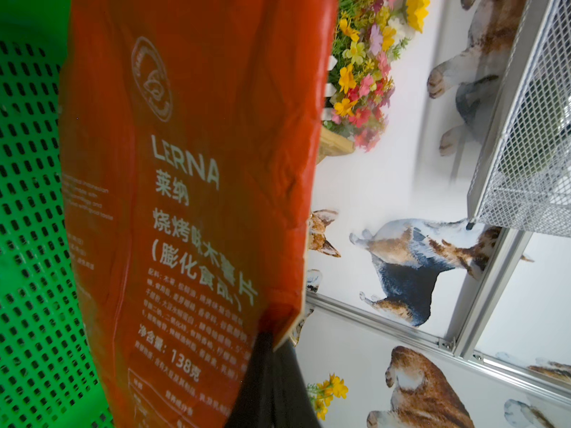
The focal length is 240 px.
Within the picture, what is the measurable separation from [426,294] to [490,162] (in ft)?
1.312

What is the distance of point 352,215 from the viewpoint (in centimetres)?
59.0

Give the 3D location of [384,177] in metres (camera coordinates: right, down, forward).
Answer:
(0.205, -0.071, 0.509)

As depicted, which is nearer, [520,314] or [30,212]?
[30,212]

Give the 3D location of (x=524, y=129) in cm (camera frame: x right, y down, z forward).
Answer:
(27.3, -9.1, 28.6)

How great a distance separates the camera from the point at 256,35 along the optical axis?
6.1 centimetres

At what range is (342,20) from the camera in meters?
0.320

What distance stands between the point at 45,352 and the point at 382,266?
624 mm

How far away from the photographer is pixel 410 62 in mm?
392

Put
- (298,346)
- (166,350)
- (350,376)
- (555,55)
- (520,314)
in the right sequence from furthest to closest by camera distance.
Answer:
1. (298,346)
2. (350,376)
3. (520,314)
4. (555,55)
5. (166,350)

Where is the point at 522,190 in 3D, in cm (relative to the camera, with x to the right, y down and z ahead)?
(30.2, -2.8, 32.1)

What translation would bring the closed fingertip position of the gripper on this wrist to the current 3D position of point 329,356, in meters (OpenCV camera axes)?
(0.128, 0.330, 0.597)

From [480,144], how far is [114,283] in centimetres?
52.3

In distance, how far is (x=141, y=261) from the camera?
0.111 metres

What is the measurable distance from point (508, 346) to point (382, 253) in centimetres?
33.5

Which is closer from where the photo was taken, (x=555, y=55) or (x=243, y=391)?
(x=243, y=391)

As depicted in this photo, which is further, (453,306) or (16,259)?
(453,306)

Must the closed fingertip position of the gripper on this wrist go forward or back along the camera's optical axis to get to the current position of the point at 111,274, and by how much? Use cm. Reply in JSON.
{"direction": "forward", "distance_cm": 2.3}

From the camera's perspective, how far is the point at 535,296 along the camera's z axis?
0.494m

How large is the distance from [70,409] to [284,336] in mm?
264

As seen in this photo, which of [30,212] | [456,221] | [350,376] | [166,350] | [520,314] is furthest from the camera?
[350,376]

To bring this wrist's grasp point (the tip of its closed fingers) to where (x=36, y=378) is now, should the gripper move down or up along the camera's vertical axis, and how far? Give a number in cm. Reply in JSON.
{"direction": "down", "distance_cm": 7.5}

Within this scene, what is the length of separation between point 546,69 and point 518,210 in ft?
0.556

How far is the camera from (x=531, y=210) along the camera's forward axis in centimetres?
33.6

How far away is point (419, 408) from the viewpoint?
581 mm

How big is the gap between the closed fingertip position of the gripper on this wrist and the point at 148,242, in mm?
70

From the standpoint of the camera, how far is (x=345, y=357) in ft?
2.251
